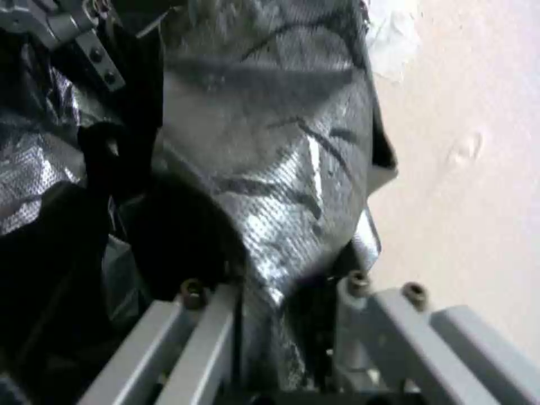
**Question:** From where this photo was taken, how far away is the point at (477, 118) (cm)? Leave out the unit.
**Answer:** 28.3

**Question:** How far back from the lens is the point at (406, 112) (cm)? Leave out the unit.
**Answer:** 28.9

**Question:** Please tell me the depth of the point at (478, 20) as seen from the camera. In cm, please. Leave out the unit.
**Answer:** 27.7

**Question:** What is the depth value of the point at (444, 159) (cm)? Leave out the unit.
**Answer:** 29.3

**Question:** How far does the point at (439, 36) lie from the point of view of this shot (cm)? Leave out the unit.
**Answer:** 28.1

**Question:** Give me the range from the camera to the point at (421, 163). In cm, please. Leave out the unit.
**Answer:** 29.5

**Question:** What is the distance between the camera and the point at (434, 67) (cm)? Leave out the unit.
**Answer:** 28.4

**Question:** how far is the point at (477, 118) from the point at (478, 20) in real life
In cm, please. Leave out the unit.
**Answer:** 7.4

